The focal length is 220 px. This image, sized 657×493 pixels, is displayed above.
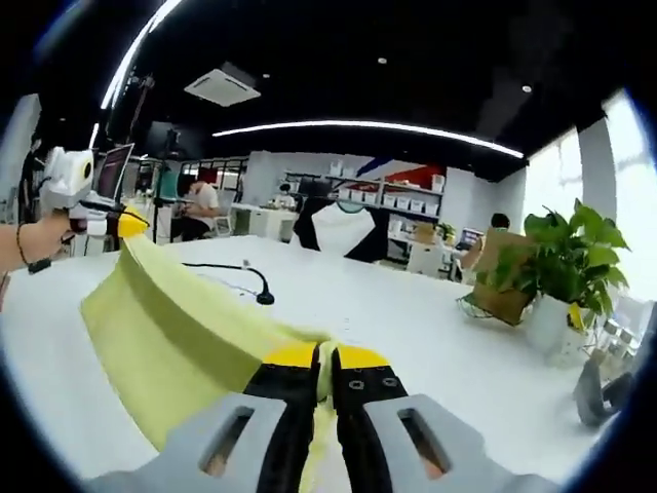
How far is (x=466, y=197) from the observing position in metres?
4.108

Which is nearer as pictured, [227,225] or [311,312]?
[311,312]

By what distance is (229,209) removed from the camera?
2.531 metres

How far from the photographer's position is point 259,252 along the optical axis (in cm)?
79.8

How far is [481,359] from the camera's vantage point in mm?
269

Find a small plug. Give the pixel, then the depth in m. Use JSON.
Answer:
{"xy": [265, 298], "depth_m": 0.404}

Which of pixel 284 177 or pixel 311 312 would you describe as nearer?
pixel 311 312

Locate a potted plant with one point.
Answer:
(559, 271)

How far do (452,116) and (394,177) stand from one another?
241.4 cm

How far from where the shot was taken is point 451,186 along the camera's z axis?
166.40 inches

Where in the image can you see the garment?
(176, 329)

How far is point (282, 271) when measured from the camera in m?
0.628

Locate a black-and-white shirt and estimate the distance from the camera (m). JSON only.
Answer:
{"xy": [334, 231], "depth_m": 1.054}

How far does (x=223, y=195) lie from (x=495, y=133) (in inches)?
164.13

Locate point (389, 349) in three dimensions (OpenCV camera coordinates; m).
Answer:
(0.103, 0.168, 0.311)

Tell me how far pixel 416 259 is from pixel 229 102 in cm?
373.1

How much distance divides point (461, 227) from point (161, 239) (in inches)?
208.73

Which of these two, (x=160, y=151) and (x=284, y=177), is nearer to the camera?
(x=160, y=151)

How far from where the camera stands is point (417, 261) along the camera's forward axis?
2545mm

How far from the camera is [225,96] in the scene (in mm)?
2514

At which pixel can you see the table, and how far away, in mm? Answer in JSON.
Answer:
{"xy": [411, 329], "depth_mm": 383}

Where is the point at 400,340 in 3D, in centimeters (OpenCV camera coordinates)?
(13.3, 16.7, 34.0)
